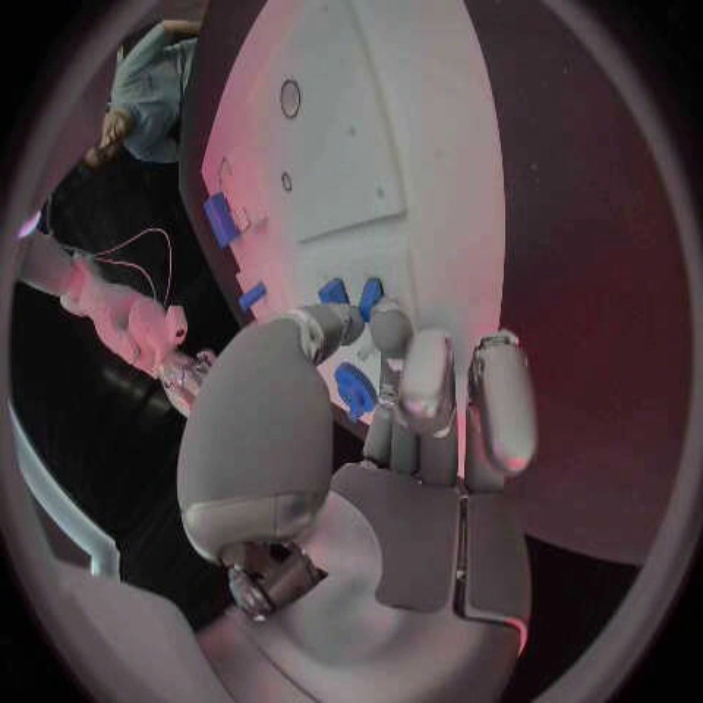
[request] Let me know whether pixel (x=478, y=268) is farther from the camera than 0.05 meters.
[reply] yes
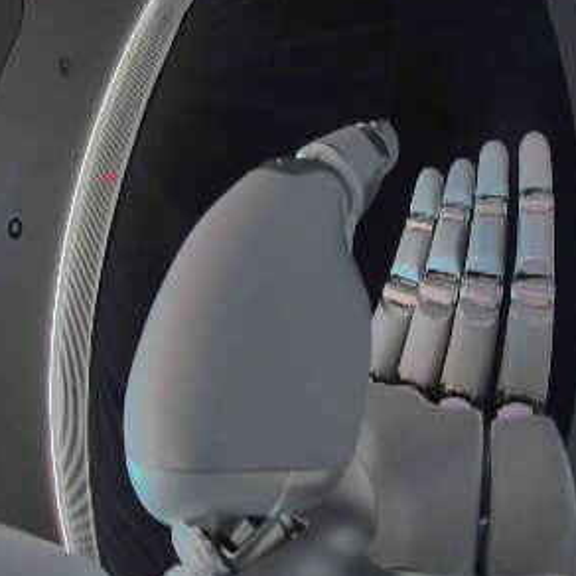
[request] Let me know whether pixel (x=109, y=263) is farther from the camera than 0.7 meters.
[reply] yes
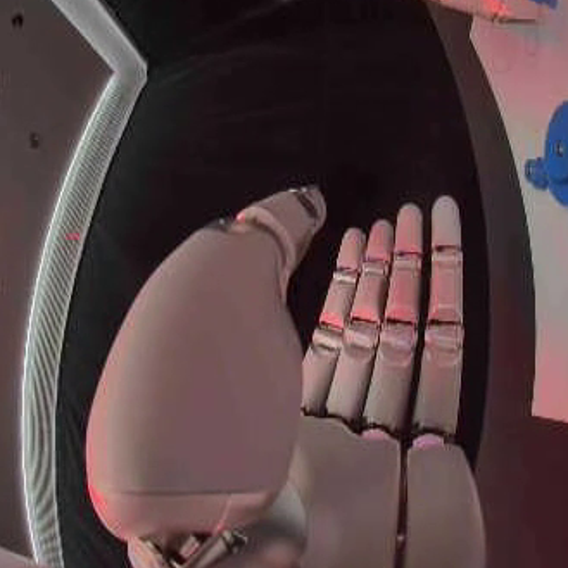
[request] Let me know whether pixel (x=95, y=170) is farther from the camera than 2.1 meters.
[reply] no
